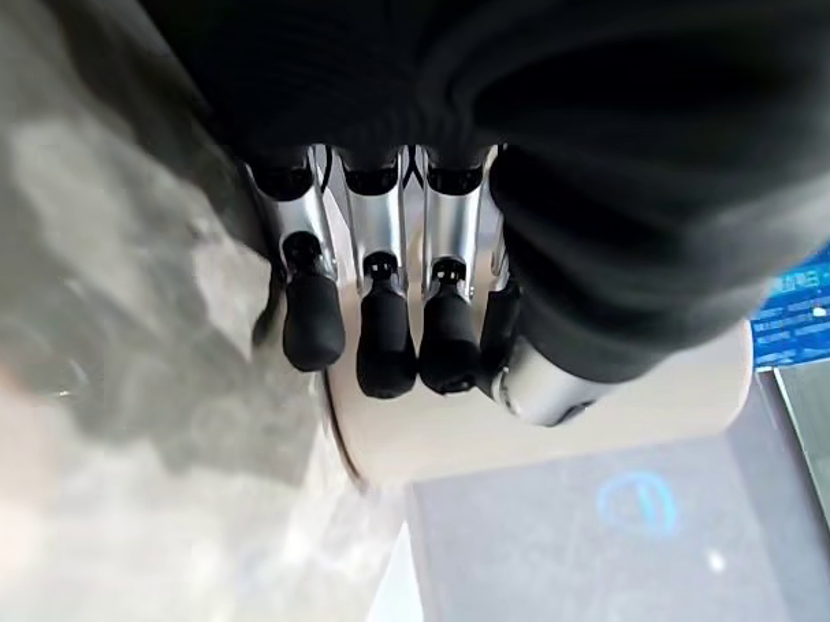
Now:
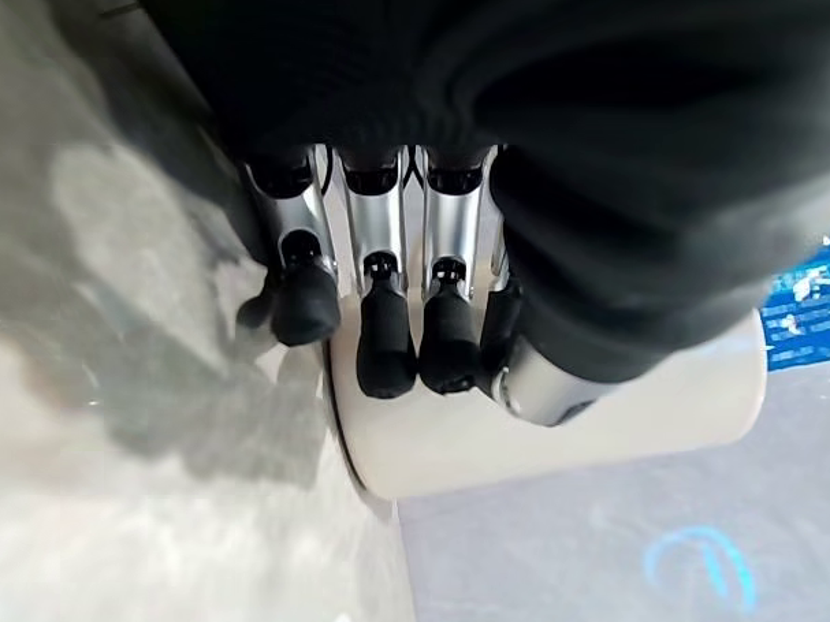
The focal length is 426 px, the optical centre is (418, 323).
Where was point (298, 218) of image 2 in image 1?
on the gripper
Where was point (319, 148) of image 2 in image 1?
on the gripper
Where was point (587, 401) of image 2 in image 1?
on the gripper
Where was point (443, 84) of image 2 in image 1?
on the gripper
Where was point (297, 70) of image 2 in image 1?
on the gripper
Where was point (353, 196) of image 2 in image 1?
on the gripper
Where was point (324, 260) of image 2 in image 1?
on the gripper
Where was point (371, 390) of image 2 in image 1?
on the gripper
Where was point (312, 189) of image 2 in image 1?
on the gripper
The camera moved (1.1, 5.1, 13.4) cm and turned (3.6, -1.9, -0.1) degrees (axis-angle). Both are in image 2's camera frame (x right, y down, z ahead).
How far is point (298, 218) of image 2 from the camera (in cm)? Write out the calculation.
Match in image 1: it moves with the camera, so can't triangulate
Depth ≈ 11.6 cm
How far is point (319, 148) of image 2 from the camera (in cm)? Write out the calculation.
Match in image 1: it moves with the camera, so can't triangulate
Depth ≈ 11.3 cm
